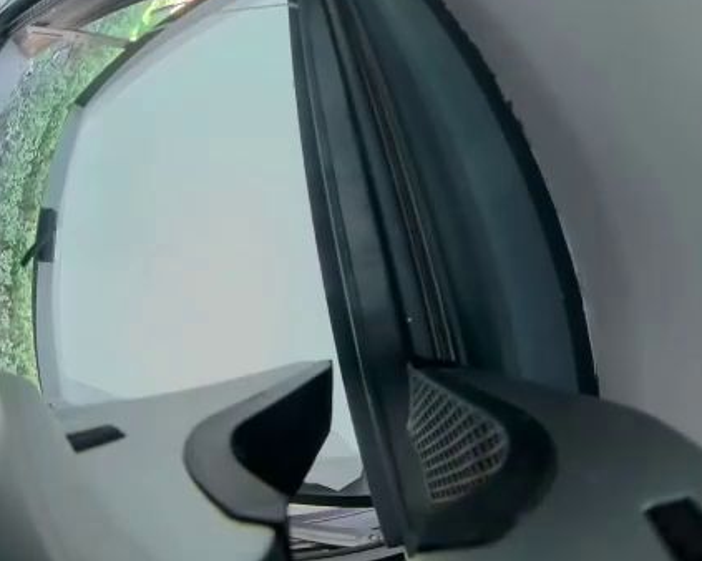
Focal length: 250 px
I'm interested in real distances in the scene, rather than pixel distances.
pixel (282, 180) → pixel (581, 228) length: 28.2 centimetres
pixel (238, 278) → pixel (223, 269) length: 2.3 centimetres
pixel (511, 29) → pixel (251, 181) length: 30.5 centimetres
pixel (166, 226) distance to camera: 29.6 centimetres
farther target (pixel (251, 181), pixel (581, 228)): pixel (251, 181)
